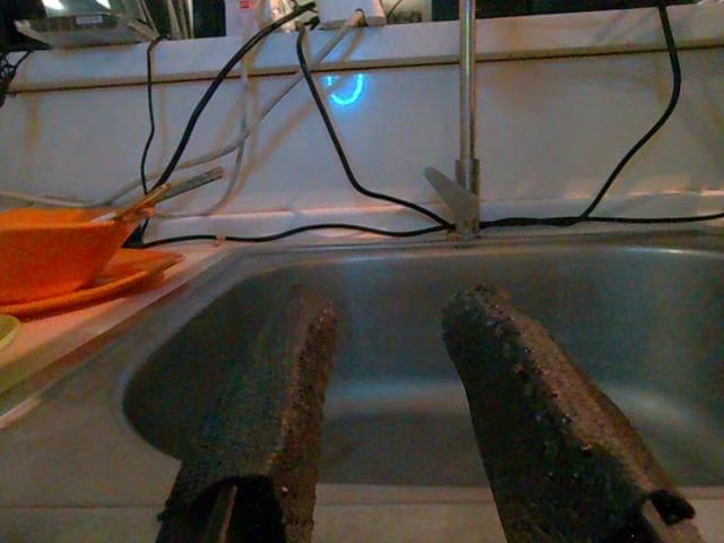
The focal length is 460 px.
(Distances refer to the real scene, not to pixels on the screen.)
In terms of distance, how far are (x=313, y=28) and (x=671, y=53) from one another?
1.216 feet

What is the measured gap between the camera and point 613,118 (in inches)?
20.31

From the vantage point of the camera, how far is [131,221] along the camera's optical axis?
36.6 centimetres

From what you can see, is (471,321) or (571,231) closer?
(471,321)

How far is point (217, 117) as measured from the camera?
20.26 inches

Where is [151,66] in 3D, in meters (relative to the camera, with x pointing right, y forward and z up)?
(-0.235, 0.505, 0.226)

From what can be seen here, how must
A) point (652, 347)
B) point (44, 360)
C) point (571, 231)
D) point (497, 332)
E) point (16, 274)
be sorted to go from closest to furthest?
point (497, 332) < point (44, 360) < point (16, 274) < point (652, 347) < point (571, 231)

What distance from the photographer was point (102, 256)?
14.14 inches

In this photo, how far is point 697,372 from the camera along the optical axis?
16.34 inches

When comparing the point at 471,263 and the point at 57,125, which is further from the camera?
the point at 57,125

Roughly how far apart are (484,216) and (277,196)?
0.25 m

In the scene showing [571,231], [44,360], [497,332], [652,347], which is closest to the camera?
[497,332]

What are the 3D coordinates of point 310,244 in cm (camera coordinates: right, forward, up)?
(-5.7, 51.8, 2.5)

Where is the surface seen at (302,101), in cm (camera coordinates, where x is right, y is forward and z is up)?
(-6.5, 50.8, 18.7)

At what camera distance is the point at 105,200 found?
0.54m

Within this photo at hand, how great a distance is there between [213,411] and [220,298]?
316 mm

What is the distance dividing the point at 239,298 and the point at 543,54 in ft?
1.36

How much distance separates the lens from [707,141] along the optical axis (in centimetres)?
52.2

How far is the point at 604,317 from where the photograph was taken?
0.46m

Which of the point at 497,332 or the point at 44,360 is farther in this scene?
the point at 44,360

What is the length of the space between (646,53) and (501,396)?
1.885 ft

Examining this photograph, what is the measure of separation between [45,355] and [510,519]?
0.840ft

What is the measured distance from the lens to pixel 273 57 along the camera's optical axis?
19.63 inches
